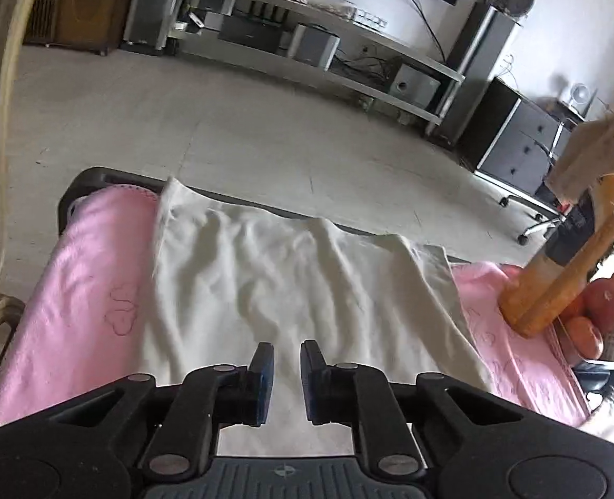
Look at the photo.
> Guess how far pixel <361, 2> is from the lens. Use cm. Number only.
185.4
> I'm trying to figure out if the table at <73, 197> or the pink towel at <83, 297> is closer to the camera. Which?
pink towel
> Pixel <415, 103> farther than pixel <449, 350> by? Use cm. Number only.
169.7
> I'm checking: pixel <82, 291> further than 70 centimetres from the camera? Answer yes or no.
No
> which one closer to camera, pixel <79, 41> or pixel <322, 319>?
pixel <322, 319>
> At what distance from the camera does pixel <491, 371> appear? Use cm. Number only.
42.3
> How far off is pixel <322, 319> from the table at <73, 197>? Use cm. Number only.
32.5
